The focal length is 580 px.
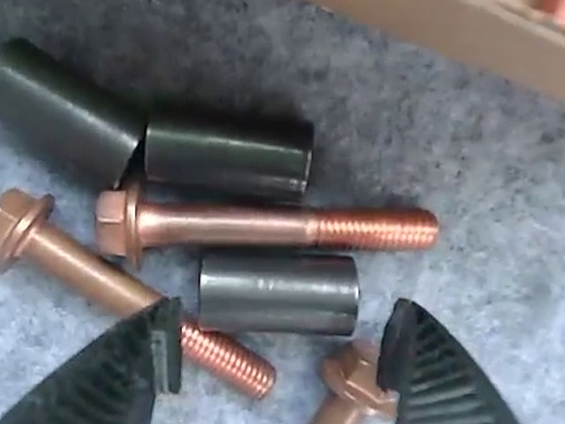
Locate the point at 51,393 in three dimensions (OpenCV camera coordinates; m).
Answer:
(-0.037, 0.029, 0.094)

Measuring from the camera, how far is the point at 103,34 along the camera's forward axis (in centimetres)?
13.7

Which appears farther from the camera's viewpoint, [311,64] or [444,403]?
[311,64]

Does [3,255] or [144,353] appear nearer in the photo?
[144,353]

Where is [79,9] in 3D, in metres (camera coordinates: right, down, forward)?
(-0.047, -0.047, 0.136)

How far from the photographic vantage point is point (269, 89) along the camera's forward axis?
0.138 metres

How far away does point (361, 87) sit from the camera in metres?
0.138

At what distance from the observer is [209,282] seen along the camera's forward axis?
128mm

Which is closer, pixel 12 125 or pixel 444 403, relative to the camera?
pixel 444 403

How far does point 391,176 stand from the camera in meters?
0.141

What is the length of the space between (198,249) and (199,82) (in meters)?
0.040

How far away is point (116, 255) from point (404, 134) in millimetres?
75

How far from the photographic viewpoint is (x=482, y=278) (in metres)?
0.144

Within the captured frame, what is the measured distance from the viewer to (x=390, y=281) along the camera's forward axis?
0.474 ft

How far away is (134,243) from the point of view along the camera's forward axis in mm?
129

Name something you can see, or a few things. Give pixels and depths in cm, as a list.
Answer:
- long bolt [269,223]: 12.9 cm

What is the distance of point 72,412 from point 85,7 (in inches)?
3.63

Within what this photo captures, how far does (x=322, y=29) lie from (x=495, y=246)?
6.6 cm
